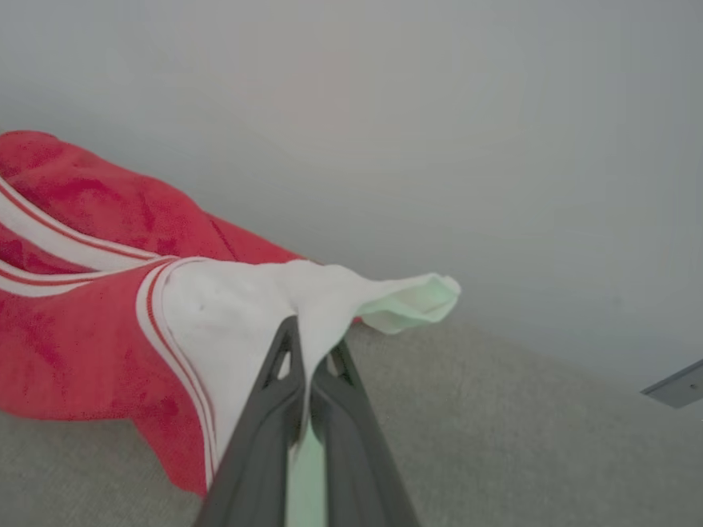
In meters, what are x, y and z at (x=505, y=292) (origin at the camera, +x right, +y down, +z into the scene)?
(0.156, 0.030, 0.432)

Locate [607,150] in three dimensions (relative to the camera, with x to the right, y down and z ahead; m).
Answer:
(0.182, -0.081, 0.305)

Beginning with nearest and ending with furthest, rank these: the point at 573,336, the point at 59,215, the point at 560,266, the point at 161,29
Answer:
the point at 59,215 → the point at 161,29 → the point at 560,266 → the point at 573,336

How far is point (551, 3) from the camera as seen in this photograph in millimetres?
255

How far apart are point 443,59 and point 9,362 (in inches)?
13.47

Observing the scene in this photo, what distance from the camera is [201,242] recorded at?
29.3cm

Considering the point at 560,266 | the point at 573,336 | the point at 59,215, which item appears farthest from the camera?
the point at 573,336

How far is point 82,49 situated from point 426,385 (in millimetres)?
441

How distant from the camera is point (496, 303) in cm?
44.7

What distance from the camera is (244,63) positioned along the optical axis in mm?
327

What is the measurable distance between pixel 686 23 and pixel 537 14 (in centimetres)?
8.3

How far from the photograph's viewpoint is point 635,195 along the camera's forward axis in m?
0.325

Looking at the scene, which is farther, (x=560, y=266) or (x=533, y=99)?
(x=560, y=266)

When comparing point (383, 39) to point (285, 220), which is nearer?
point (383, 39)

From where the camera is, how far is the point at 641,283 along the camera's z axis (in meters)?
0.382

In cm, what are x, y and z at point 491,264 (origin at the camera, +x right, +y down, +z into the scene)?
(13.5, 0.1, 40.9)

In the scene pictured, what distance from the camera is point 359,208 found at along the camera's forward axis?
0.400m

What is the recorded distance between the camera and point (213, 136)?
14.93 inches

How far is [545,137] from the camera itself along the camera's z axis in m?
0.308

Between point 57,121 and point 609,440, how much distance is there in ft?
1.970

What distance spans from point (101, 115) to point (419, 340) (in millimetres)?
398

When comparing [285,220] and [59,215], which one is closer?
[59,215]

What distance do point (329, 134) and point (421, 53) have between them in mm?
99
